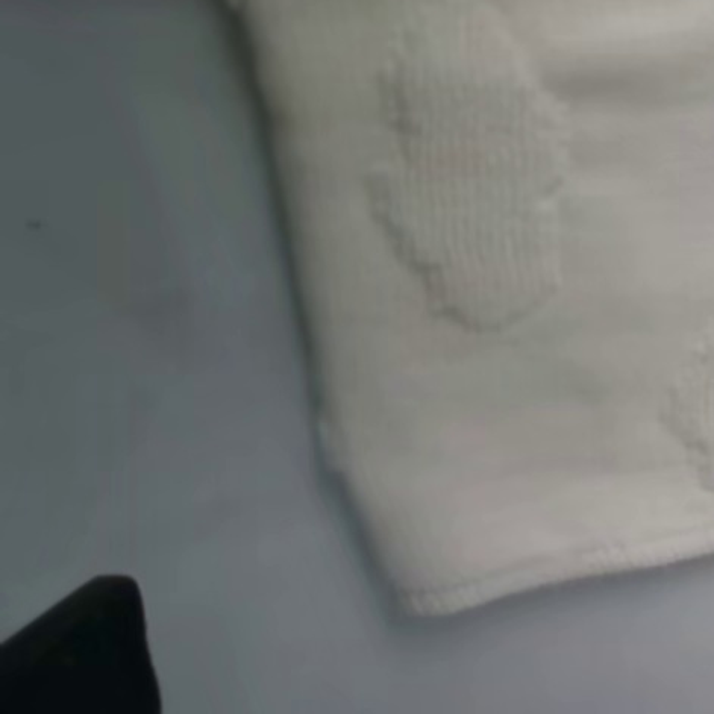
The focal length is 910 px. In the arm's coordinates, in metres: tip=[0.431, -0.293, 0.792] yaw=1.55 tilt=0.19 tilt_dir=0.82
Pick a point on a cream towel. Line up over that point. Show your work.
Cream towel: pixel (628, 237)
Spot straight below the gripper: (471, 401)
Error right in the picture ≈ 0.027 m
Error up in the picture ≈ 0.027 m
Picture right, in the arm's axes = (cos(yaw), sin(yaw)) = (cos(1.55), sin(1.55)) = (0.021, 1.000)
Picture up, in the arm's axes = (-sin(yaw), cos(yaw)) = (-1.000, 0.021)
Move = error right * picture right + error up * picture up = 0.027 * (0.021, 1.000) + 0.027 * (-1.000, 0.021) = (-0.026, 0.028) m
Goal = tip + move = (0.431, -0.293) + (-0.026, 0.028) = (0.405, -0.265) m
Length of the move = sqrt((-0.026)^2 + 0.028^2) = 0.038 m
Lined up before the move (within 0.02 m)? 0.038 >= 0.02, so no
